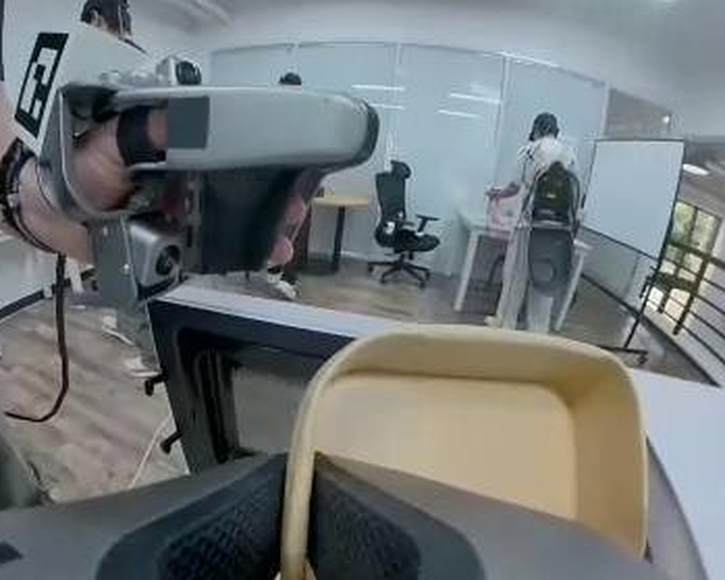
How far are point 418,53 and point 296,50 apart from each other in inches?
54.98

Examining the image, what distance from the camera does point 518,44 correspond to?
279.9 centimetres

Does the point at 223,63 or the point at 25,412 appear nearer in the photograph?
the point at 25,412

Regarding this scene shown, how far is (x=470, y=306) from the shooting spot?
9.984 ft

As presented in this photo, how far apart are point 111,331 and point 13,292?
49.85 inches

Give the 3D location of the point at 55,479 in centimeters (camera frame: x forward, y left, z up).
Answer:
(79.9, 125.7, -79.9)

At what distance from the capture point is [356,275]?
10.996 feet

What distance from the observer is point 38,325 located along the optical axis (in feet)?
5.387

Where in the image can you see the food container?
[480,427]

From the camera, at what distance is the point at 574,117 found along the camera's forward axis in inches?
116.97

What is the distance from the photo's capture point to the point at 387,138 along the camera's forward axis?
3418 millimetres

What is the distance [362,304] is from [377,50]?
278.0cm

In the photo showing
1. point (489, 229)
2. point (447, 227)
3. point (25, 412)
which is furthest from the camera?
point (447, 227)

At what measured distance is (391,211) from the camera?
10.643ft

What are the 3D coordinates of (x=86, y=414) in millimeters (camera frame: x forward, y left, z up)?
(1131, 1361, -624)

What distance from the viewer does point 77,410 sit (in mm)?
1134

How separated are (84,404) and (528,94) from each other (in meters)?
4.567

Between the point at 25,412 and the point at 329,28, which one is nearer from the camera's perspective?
the point at 25,412
